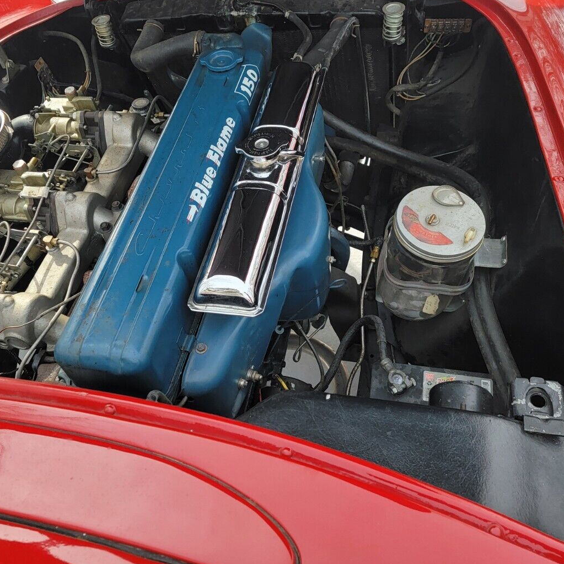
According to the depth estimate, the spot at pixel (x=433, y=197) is 102.3 cm from the camera.
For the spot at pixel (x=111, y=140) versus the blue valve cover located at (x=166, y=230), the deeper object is the spot at pixel (x=111, y=140).
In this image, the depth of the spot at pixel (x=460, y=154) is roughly 132.5 cm.
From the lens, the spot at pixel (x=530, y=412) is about 80.8 cm away.
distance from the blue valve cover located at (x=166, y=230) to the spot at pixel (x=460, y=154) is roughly 65.7 cm
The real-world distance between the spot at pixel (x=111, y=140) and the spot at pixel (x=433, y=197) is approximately 56.6 cm.
